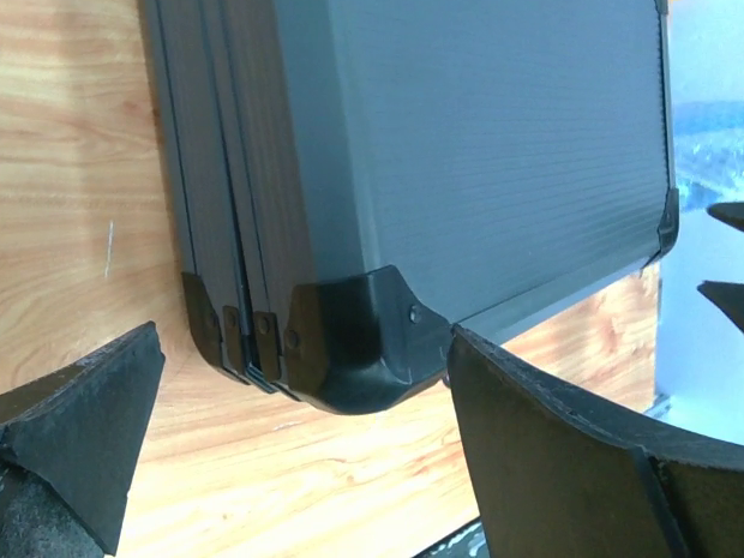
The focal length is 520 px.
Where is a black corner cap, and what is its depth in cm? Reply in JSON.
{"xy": [367, 341], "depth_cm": 15.5}
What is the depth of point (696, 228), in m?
0.705
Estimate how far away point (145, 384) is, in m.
0.133
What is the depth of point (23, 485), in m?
0.075
